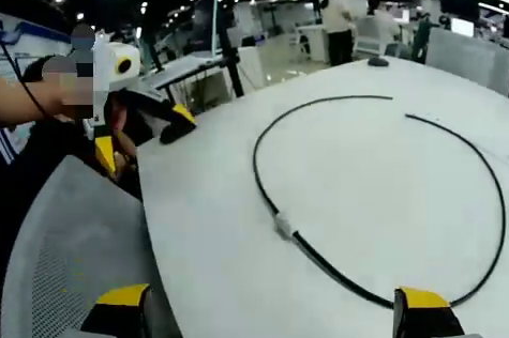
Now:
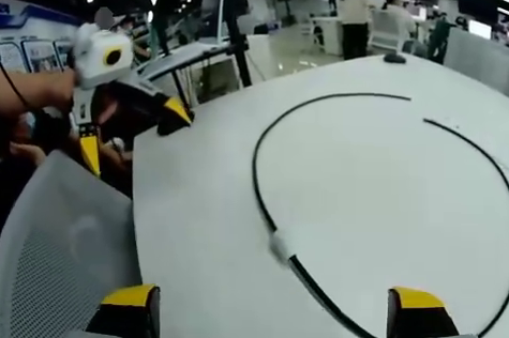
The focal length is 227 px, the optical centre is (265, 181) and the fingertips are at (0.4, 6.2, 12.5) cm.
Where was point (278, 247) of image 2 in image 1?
[281, 227]
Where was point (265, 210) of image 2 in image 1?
[268, 199]
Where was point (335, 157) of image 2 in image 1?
[329, 152]
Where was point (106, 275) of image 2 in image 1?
[122, 270]
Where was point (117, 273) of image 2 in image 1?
[132, 268]
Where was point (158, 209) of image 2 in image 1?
[168, 207]
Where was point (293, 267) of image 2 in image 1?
[296, 242]
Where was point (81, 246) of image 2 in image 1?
[97, 245]
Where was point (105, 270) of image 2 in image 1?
[120, 265]
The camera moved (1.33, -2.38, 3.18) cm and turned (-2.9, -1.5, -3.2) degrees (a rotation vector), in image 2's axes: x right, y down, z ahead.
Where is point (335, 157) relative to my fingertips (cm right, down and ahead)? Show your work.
Match in image 1: (329, 152)
Lens distortion: too large to triangulate
Depth ≈ 32.8 cm
Right of the camera ≈ 10.6 cm
Down from the camera ≈ -3.6 cm
From the fingertips = (right, down, depth) - fingertips = (10.6, -3.6, 32.8) - (0.4, 6.2, 12.5) = (10.2, -9.8, 20.3) cm
Between the fingers? no
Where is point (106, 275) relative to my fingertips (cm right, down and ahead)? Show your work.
Match in image 1: (122, 270)
Lens distortion: too large to triangulate
Depth ≈ 21.4 cm
Right of the camera ≈ -19.8 cm
Down from the camera ≈ 11.7 cm
From the fingertips = (right, down, depth) - fingertips = (-19.8, 11.7, 21.4) - (0.4, 6.2, 12.5) = (-20.2, 5.5, 8.9) cm
Between the fingers? no
